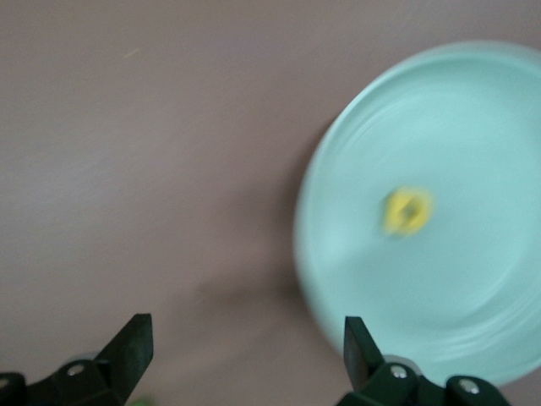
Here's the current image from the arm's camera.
(1) what depth is the blue plate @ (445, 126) at
Solution: I'd estimate 0.203 meters.
(2) Distance and direction, both horizontal and vertical, from the gripper's aim to the blue plate?
Solution: Move 0.120 meters right and 0.103 meters up to align with the blue plate.
